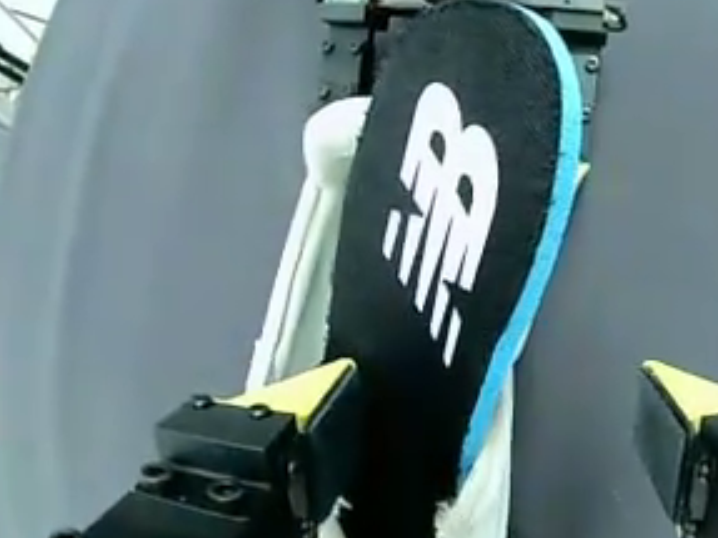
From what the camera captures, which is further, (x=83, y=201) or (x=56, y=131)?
(x=56, y=131)

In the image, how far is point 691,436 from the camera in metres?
0.087

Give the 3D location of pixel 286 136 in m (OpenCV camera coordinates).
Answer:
(-0.041, -0.069, 0.275)

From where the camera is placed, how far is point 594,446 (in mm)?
208

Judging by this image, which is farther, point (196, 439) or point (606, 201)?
point (606, 201)

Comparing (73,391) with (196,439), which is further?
(73,391)

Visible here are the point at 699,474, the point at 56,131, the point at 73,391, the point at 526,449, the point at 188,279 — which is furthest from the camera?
the point at 56,131

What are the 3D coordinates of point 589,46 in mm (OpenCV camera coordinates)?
(85, -84, 172)

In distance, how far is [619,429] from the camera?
0.671 ft

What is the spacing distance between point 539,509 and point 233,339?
171 mm

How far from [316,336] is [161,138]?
19.8 cm

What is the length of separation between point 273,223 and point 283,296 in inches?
4.23

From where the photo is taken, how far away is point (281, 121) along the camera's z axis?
0.908ft

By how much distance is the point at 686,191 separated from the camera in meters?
0.201

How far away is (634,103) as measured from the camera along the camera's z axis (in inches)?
8.35

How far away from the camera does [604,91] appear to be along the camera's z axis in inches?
8.58

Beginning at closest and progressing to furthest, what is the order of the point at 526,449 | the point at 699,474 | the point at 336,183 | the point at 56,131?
the point at 699,474, the point at 336,183, the point at 526,449, the point at 56,131

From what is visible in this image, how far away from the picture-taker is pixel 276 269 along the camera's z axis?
0.269m

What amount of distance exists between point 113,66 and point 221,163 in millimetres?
142

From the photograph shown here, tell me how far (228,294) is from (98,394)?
13.0 centimetres

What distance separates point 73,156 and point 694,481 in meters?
0.394

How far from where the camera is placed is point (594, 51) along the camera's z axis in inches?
6.79

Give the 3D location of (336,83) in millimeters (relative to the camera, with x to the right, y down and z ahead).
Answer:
(-12, -80, 223)
